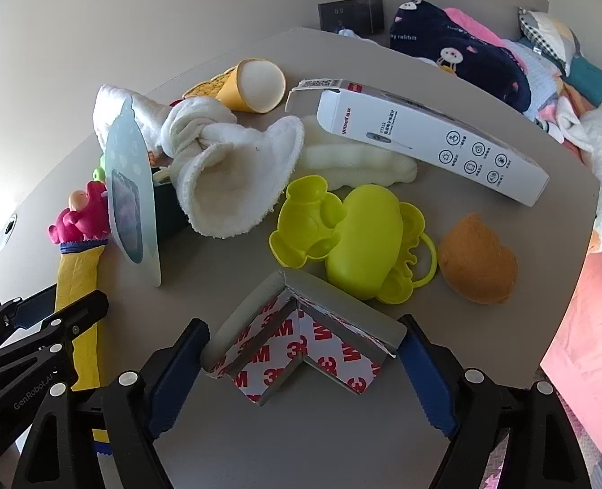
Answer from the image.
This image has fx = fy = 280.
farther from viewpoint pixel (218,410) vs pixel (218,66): pixel (218,66)
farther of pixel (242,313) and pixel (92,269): pixel (92,269)
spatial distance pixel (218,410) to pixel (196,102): 7.6 inches
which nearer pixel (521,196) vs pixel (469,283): pixel (469,283)
